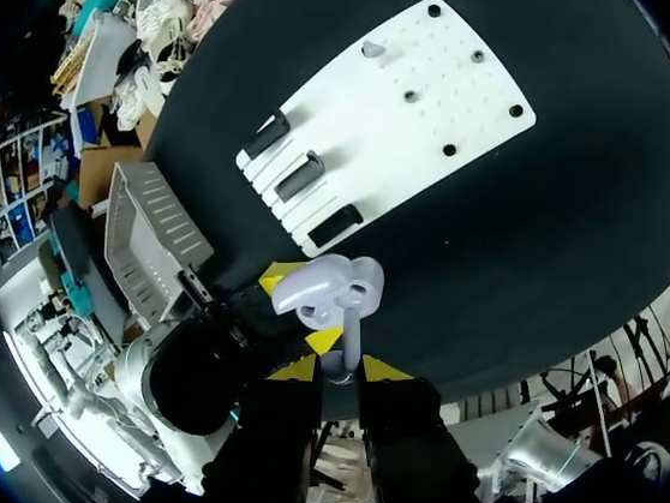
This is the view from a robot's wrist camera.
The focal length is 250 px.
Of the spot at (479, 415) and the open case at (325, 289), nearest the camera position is the open case at (325, 289).
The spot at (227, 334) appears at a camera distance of 17 cm.
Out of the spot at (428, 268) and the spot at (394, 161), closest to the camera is the spot at (394, 161).
